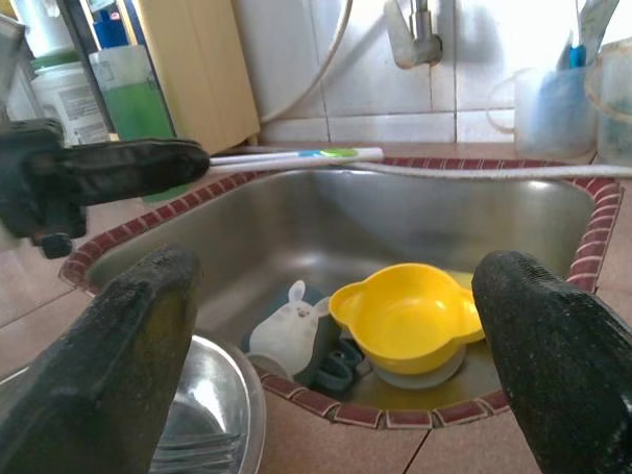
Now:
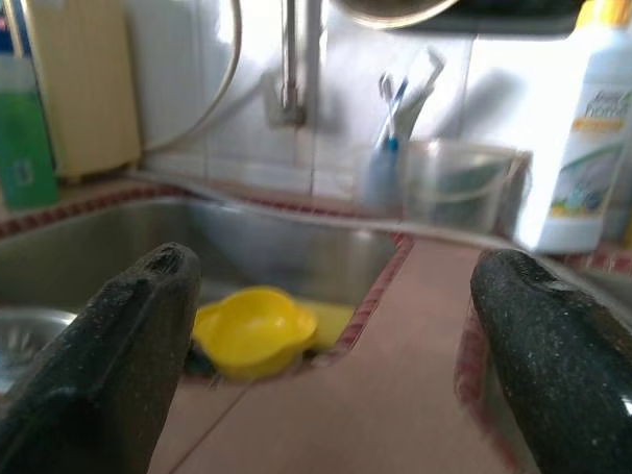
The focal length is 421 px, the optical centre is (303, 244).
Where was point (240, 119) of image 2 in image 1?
[361, 67]
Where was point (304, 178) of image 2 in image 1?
[445, 125]
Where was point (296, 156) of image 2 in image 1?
[433, 100]
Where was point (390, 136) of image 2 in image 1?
[574, 46]
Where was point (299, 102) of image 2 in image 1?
[434, 28]
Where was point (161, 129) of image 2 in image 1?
[277, 97]
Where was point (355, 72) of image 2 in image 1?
out of view
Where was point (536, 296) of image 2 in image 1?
on the gripper
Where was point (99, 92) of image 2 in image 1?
[212, 68]
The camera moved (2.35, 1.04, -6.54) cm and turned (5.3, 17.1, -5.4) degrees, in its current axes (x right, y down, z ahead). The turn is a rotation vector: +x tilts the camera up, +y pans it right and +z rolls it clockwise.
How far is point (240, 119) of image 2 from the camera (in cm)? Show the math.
Match in image 1: (361, 67)
Lens distortion: small
Without the rotation = (361, 67) rotated by (-5.3, -17.1, 5.4) degrees = (249, 112)
Shift in x = 249 - 240 = 9 px, too small to triangulate
Depth by eye: about 63.2 cm
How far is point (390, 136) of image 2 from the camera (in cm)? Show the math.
Match in image 1: (574, 46)
Lens distortion: small
Without the rotation = (574, 46) rotated by (-5.3, -17.1, 5.4) degrees = (428, 130)
Shift in x = 428 - 390 = 38 px
Pixels from centre = 428 - 303 = 125 px
Depth = (focal length * move right - pixels from centre * move ahead) / shift = (421 * 2.35 - 125 * (-6.54)) / 38 = (989.35 - (-817.5)) / 38 = 1806.85 / 38 = 47.5 cm
